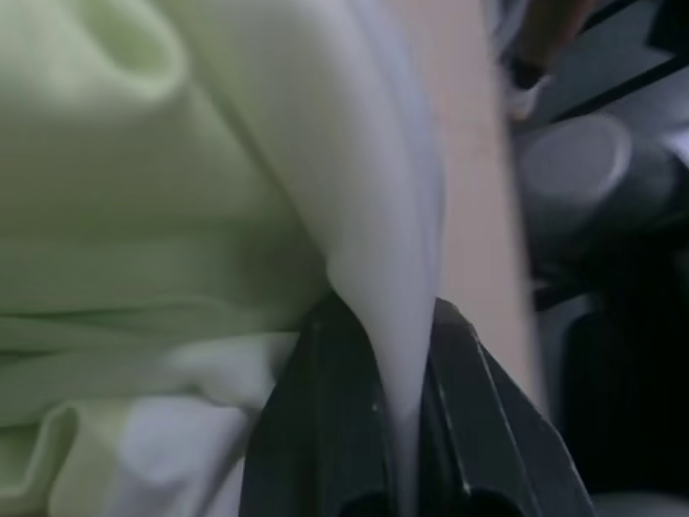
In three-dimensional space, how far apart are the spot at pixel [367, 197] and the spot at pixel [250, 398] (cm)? 3.0 cm
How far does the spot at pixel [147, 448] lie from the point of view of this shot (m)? 0.075 m
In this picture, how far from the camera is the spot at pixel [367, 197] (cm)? 7.0 cm
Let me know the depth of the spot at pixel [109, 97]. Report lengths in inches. 2.5 in
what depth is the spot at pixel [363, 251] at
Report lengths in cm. 7.3 cm
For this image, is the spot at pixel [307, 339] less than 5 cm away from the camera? no
